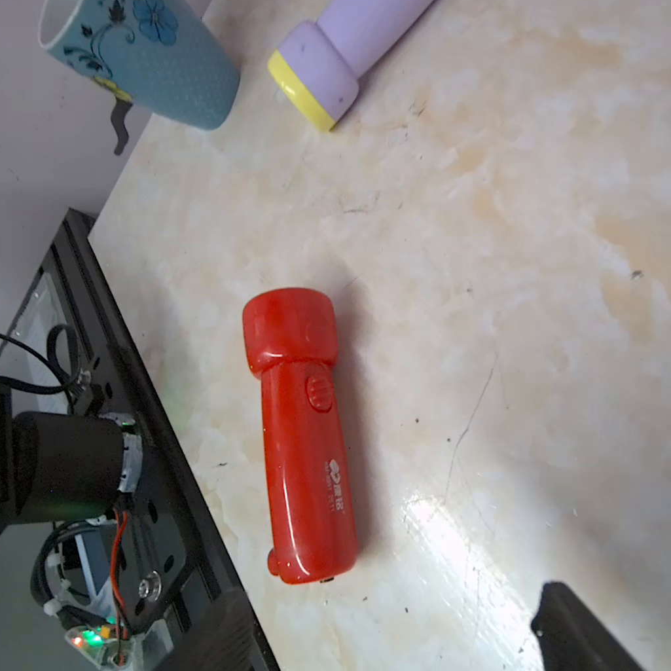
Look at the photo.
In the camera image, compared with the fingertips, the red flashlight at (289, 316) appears higher.
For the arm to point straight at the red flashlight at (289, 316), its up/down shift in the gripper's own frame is 0.012 metres up.
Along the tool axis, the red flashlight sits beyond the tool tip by 0.137 metres.
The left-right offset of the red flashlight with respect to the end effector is 0.052 metres left.
